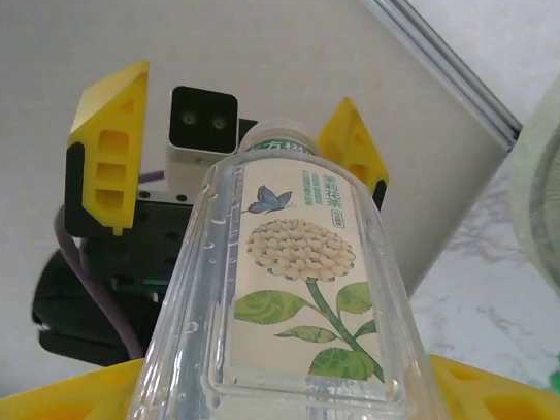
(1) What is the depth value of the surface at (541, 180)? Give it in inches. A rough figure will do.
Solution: 10in or so.
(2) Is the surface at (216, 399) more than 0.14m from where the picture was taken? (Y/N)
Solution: N
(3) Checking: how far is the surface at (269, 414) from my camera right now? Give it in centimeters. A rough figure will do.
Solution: Roughly 6cm.
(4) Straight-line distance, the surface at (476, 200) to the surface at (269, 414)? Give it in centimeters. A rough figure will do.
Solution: Close to 77cm.
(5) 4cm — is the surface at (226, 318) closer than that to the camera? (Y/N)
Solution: N
